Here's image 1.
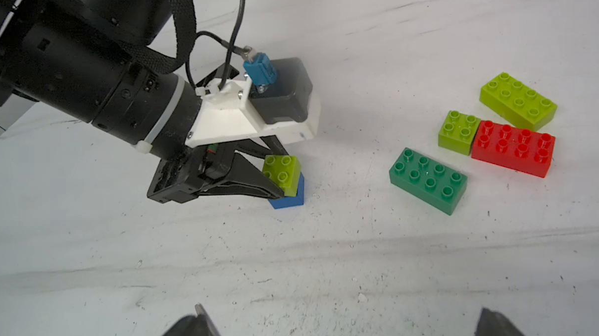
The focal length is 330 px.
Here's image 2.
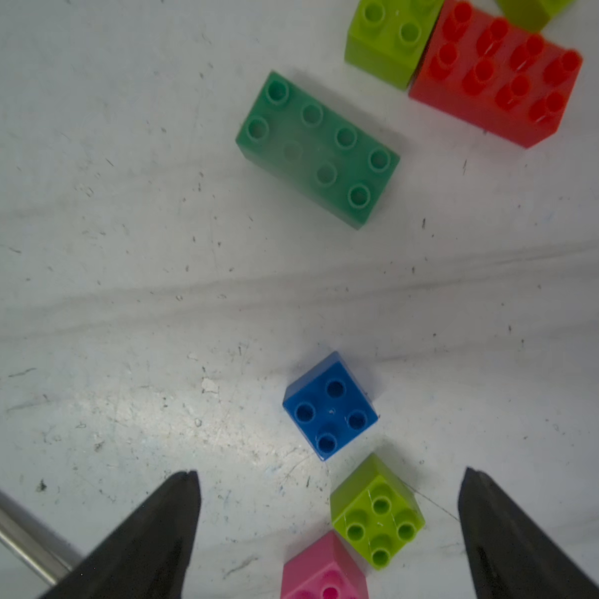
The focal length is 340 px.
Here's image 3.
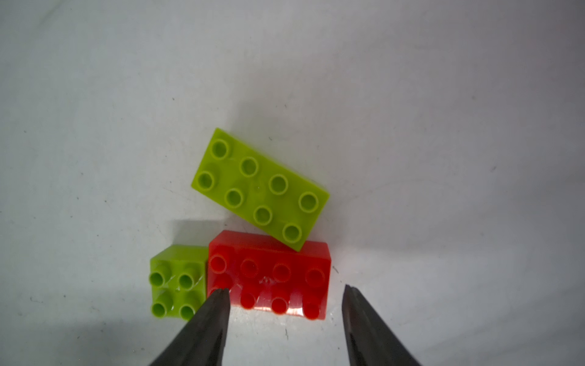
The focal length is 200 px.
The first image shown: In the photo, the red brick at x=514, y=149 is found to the right of the gripper.
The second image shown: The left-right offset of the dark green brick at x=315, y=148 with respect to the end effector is 7 millimetres left.
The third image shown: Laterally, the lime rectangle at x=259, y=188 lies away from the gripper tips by 14 millimetres left.
